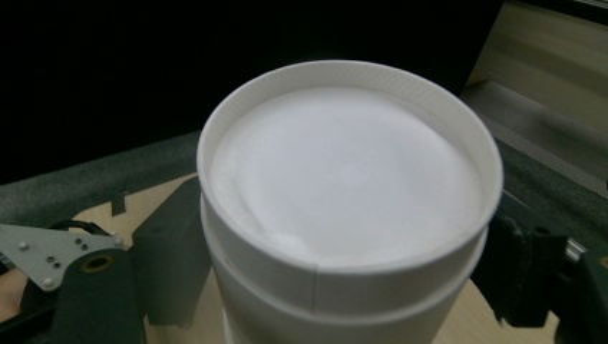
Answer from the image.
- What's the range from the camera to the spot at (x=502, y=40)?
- 1.42 meters.
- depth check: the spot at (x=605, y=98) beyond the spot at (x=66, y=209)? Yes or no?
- No.
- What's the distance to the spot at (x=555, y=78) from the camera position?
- 1.29 meters.
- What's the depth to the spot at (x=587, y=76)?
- 1.20 meters.
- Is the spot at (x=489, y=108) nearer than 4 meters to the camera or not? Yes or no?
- Yes.
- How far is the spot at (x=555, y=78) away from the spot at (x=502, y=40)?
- 0.28 meters.
